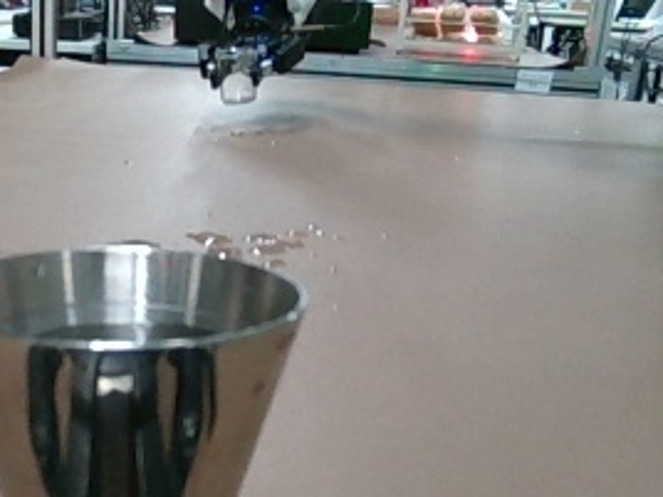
For this image, is the spot at 186,157 less than 0.6 metres away from the camera? True or false?

false

Tell me how far into the scene the spot at 191,377 sits, measured from the camera. Answer in metres.

0.108

dist the spot at 142,55 to the spot at 191,377? Answer in metres.

2.288

The spot at 359,349 or the spot at 639,174: which one is nearer the camera?

spot at 359,349

Would you say the spot at 293,433 or the spot at 142,55 is farther from the camera?

spot at 142,55

the depth at the spot at 476,431? Answer in metres.

0.432

